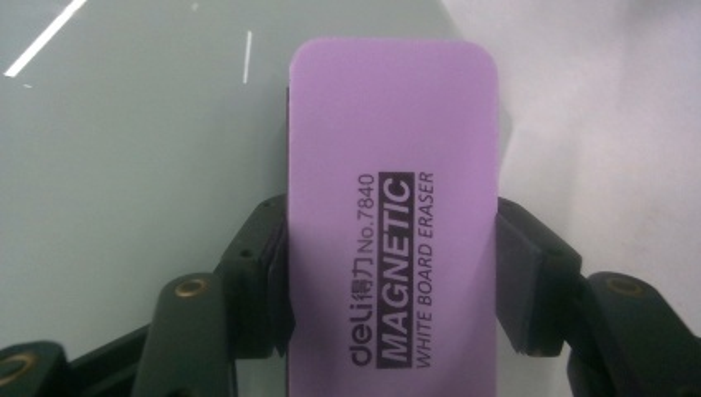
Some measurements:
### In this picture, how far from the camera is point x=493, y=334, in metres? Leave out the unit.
0.080

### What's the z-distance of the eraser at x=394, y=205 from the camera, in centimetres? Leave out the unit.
7.7

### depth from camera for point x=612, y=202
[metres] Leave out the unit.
0.163

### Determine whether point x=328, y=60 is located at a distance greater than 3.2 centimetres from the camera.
yes

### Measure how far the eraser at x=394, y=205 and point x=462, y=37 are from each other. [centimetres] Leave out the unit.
22.2

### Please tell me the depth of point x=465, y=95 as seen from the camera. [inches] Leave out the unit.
3.1

